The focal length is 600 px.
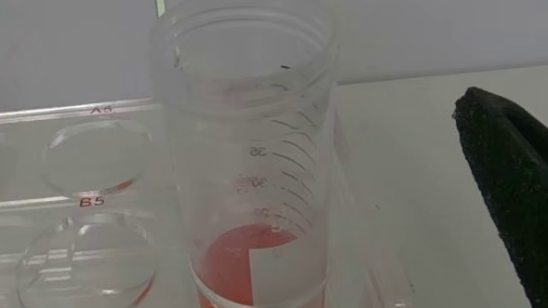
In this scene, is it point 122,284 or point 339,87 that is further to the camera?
point 339,87

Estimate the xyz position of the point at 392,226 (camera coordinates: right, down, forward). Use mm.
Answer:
(46, 29, 255)

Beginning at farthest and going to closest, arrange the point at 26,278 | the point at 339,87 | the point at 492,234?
the point at 339,87 > the point at 492,234 > the point at 26,278

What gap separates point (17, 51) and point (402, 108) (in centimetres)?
19.1

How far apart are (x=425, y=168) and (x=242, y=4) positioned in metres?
0.110

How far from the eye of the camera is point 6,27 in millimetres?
257

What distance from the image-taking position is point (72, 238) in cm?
22.0

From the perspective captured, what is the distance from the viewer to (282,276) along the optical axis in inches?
4.88

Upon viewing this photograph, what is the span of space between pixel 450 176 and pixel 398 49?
6.9 centimetres

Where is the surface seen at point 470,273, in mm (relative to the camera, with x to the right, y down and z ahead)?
(70, 43, 237)

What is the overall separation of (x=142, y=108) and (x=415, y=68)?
138 mm

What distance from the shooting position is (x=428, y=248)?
0.246 m

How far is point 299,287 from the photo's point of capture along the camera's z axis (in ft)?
0.420

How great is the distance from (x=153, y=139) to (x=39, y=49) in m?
0.070

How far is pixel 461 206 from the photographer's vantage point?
26.5 centimetres

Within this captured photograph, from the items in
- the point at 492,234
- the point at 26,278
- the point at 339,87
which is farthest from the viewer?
the point at 339,87

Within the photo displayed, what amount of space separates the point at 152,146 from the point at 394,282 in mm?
112

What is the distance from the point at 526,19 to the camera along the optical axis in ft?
1.020

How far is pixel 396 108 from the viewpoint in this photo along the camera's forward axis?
0.315 meters

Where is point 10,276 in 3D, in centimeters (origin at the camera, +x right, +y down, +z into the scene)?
(-9.5, 4.5, 20.7)

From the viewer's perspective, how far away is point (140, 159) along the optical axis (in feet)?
0.835

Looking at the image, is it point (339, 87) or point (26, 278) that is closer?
point (26, 278)
